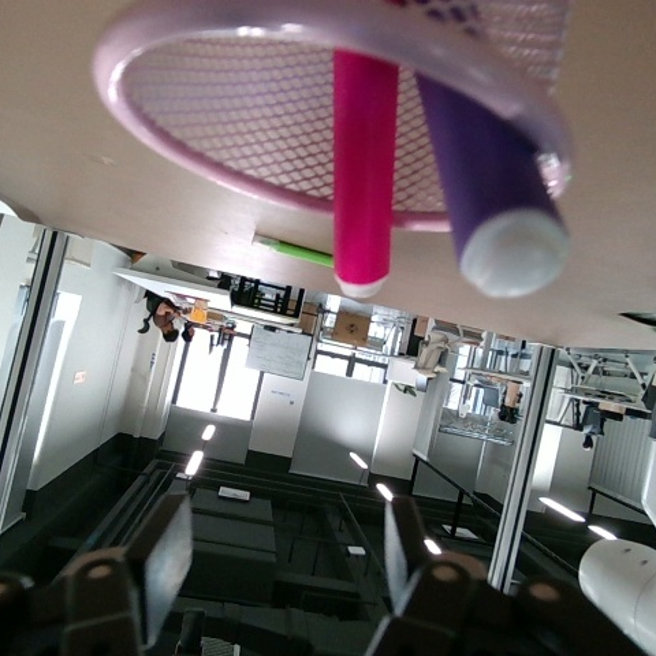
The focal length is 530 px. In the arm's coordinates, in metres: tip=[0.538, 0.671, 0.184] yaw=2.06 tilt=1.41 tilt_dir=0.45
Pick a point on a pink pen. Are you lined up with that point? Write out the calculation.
Pink pen: at (365, 81)
Going straight down, the gripper lands at: (355, 232)
Error right in the image ~ -0.006 m
Error up in the image ~ 0.023 m
Image right, in the arm's axes = (cos(yaw), sin(yaw)) = (cos(2.06), sin(2.06)) = (-0.470, 0.883)
Image up, in the arm's axes = (-sin(yaw), cos(yaw)) = (-0.883, -0.470)
Move = error right * image right + error up * image up = -0.006 * (-0.470, 0.883) + 0.023 * (-0.883, -0.470) = (-0.017, -0.016) m
New position = tip + move = (0.538, 0.671) + (-0.017, -0.016) = (0.521, 0.655) m
Length of the move = sqrt((-0.017)**2 + (-0.016)**2) = 0.023 m
Lined up (within 0.02 m)? 0.023 >= 0.02, so no
